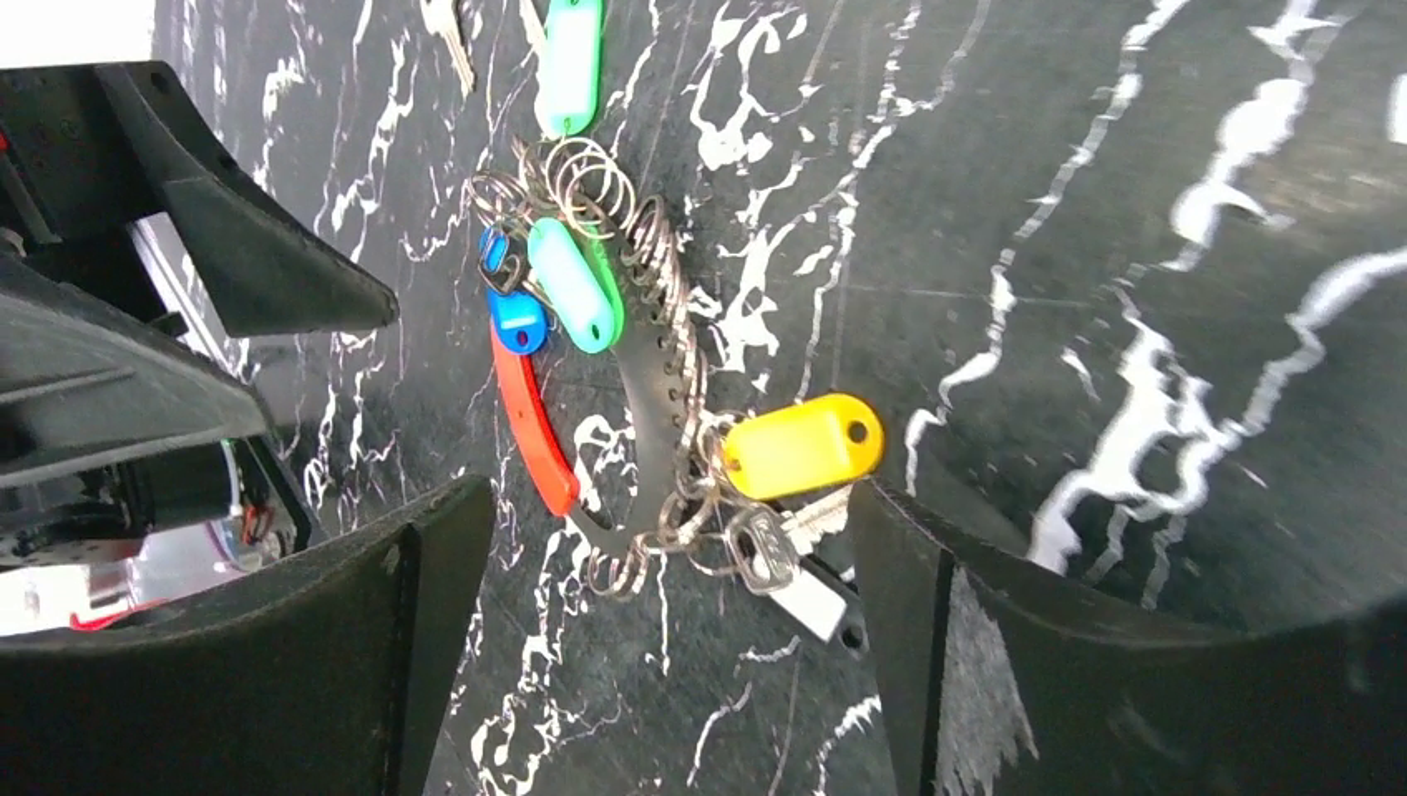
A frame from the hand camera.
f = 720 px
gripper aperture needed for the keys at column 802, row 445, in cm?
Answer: about 2.4 cm
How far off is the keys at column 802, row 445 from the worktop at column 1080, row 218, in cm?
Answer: about 8.3 cm
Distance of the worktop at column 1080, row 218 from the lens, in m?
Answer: about 0.145 m
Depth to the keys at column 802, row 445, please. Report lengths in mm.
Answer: about 189 mm
